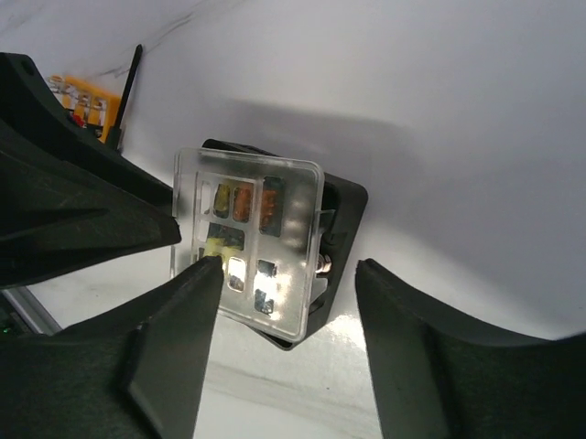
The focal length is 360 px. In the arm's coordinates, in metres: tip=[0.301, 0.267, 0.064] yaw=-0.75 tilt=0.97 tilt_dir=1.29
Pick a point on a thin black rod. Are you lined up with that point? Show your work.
Thin black rod: at (128, 87)
Where the gripper would land, going straight down: (297, 261)
Offset right in the image ≈ -0.176 m
Offset up in the image ≈ 0.115 m
Image right, in the arm's axes = (cos(yaw), sin(yaw)) = (cos(-0.75), sin(-0.75)) = (0.732, -0.682)
Image up, in the arm's axes = (-sin(yaw), cos(yaw)) = (0.682, 0.732)
Move = offset right * image right + offset up * image up = -0.176 * (0.732, -0.682) + 0.115 * (0.682, 0.732) = (-0.050, 0.204) m
Target = tip + move = (0.301, 0.267) + (-0.050, 0.204) = (0.251, 0.471) m
Distance to move = sqrt((-0.050)^2 + 0.204^2) = 0.210 m
Lined up (within 0.02 m)? 0.210 >= 0.02, so no
